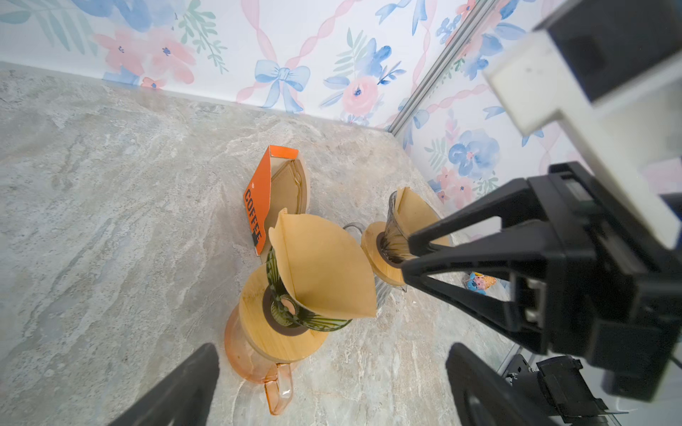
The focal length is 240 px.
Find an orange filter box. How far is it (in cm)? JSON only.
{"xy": [278, 188], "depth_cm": 38.9}
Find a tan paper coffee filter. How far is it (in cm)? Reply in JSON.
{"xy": [323, 263], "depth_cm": 20.8}
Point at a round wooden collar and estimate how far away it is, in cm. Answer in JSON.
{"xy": [280, 348], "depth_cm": 22.4}
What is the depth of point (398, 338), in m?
0.417
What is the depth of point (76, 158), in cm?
32.8
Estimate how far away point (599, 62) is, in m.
0.080
